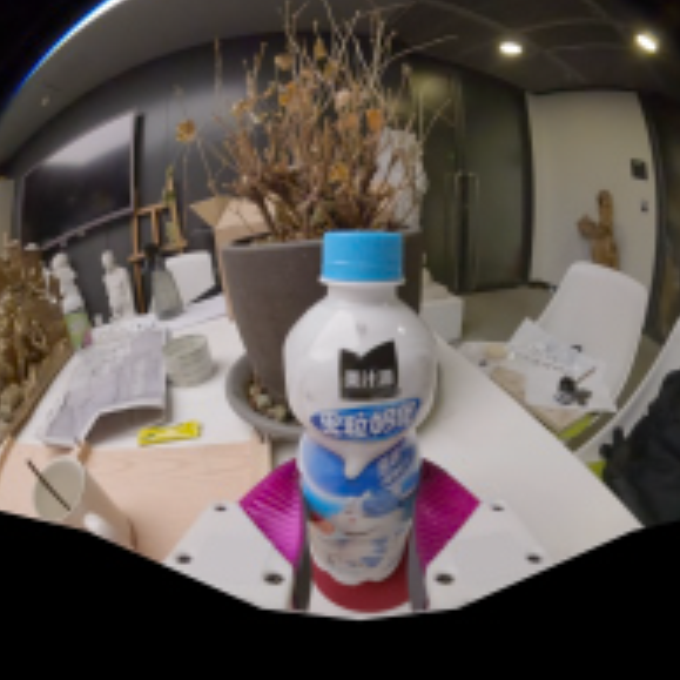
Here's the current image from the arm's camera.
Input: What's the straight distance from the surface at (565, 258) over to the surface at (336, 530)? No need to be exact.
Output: Around 387 cm.
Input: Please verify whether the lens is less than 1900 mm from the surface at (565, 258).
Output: nope
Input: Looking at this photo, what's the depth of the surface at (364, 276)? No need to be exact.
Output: Depth: 9 cm.
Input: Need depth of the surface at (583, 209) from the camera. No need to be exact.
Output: Somewhere near 230 cm.
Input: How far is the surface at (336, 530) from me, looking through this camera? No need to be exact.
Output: The camera is 11 cm from the surface at (336, 530).
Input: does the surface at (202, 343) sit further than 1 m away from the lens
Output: nope
